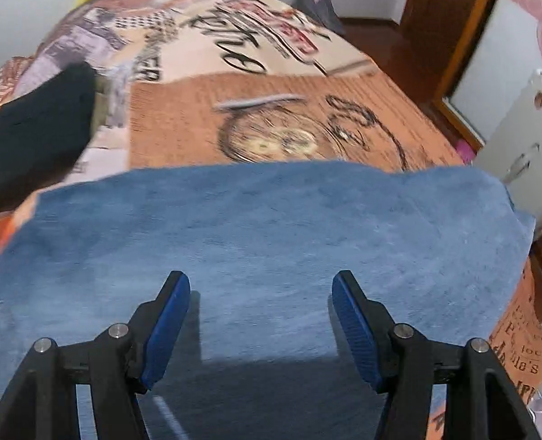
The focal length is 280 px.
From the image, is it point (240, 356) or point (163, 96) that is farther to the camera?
point (163, 96)

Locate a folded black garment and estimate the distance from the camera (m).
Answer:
(30,141), 0.233 m

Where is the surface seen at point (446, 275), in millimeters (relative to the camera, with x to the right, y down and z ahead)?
(130, 42, 173)

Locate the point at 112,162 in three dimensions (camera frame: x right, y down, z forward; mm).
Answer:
(-149, -53, 226)

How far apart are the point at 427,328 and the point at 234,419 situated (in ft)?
0.399

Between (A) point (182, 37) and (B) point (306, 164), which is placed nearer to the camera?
(B) point (306, 164)

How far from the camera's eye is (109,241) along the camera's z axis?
147 mm

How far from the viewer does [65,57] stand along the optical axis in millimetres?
394

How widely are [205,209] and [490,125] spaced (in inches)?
54.92

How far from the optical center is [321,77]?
1.213 feet

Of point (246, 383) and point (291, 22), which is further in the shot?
point (291, 22)

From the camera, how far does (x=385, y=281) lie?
159 millimetres

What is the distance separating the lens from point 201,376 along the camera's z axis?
11.3 cm

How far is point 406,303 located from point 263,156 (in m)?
0.172

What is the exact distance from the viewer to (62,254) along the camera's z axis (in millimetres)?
139

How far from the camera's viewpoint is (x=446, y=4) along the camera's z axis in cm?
116.2

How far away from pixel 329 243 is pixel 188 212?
89 mm

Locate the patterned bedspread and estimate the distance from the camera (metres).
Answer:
[287, 114], 0.311 metres

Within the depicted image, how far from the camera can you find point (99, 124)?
26.5 cm
